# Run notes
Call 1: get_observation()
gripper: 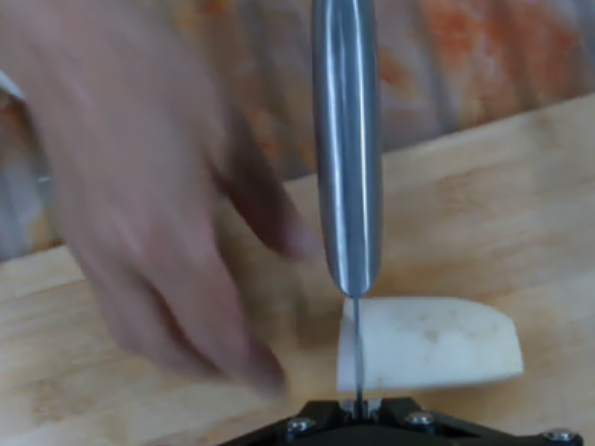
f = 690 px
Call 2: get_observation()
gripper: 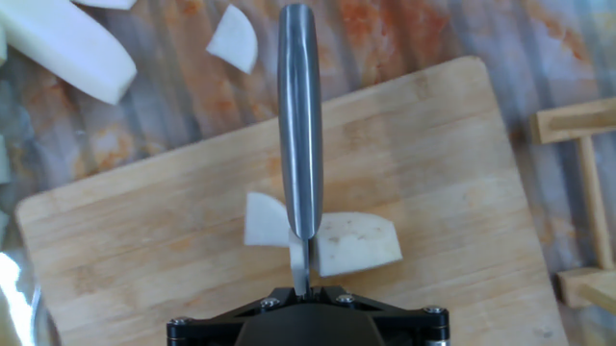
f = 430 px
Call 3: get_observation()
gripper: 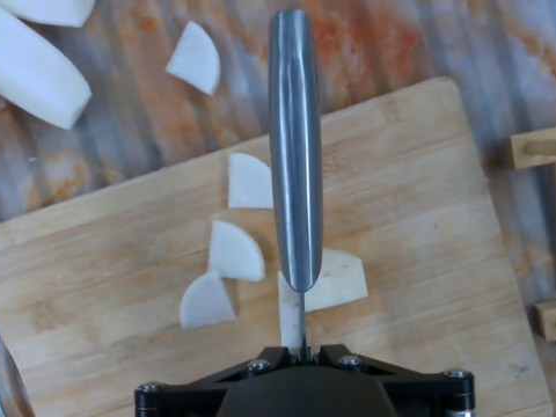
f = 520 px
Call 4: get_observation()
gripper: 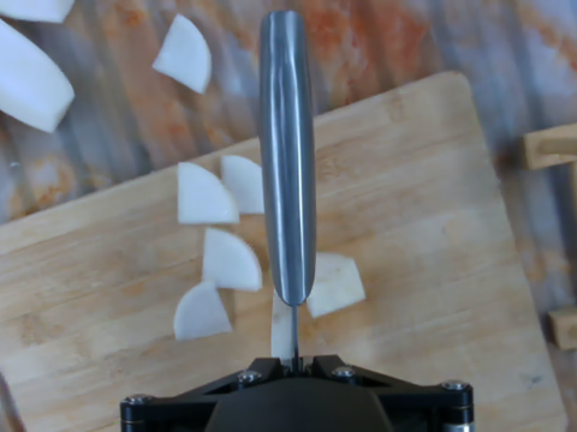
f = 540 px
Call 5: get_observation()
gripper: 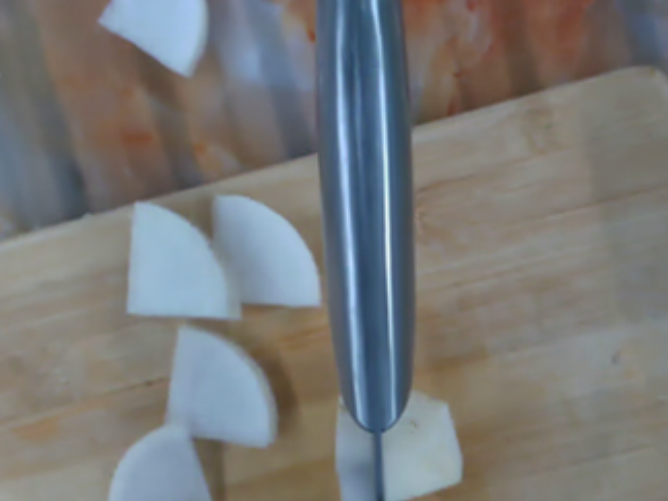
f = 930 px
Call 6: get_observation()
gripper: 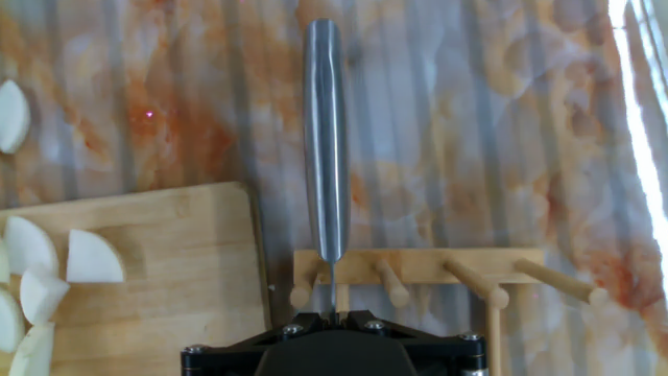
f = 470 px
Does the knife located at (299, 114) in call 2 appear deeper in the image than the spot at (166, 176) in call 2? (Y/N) N
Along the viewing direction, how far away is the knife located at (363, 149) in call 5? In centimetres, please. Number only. 15.8
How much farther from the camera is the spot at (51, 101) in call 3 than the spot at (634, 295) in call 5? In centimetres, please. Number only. 4.6
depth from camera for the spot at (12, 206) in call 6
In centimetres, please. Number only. 31.7
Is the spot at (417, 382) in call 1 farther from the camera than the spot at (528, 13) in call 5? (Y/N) N
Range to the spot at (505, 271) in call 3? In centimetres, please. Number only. 32.6
